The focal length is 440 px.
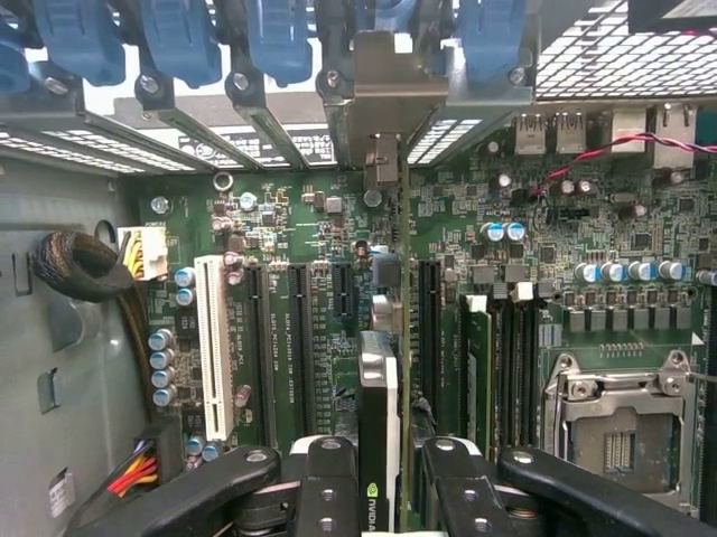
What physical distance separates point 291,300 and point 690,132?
0.184m

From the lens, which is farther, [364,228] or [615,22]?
[364,228]

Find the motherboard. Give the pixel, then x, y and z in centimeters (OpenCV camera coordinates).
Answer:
(292, 224), at (-3.0, -2.3, 20.8)

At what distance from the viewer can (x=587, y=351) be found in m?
0.215

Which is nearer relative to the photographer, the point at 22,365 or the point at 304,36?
the point at 304,36

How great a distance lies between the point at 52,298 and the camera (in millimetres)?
158

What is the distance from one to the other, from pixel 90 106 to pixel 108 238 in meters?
0.109

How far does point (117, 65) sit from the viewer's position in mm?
90

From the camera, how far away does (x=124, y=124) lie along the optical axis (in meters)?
0.114

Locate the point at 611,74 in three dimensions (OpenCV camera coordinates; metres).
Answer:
(0.082, -0.065, 0.142)

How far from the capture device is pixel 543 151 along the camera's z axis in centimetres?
19.1

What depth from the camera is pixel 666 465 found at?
8.68 inches

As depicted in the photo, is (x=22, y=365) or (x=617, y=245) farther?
(x=617, y=245)

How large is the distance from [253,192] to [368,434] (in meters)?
0.128

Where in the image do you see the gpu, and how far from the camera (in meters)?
[379, 413], 0.125 meters

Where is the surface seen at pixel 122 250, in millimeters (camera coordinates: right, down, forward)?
(-98, -10, 183)

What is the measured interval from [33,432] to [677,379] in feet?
0.897

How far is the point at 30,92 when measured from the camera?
3.78 inches

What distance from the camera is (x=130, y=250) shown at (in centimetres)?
18.3
